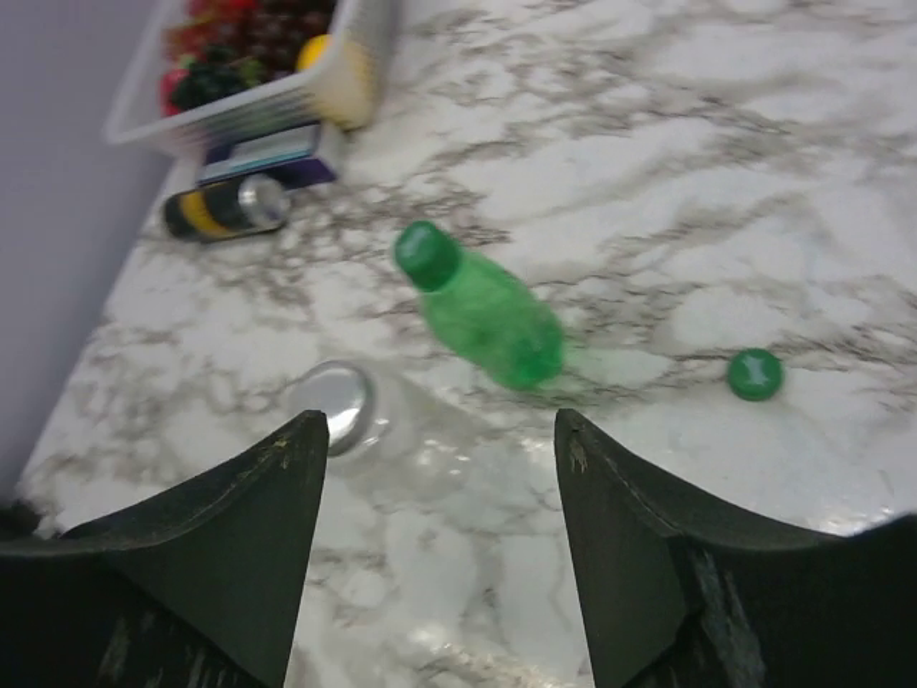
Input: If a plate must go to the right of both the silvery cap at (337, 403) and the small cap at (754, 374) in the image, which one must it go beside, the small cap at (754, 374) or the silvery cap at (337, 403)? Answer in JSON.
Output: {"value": "the small cap"}
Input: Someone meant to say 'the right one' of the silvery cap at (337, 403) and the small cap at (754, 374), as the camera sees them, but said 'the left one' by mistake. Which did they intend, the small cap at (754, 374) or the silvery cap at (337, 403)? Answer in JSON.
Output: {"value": "the small cap"}
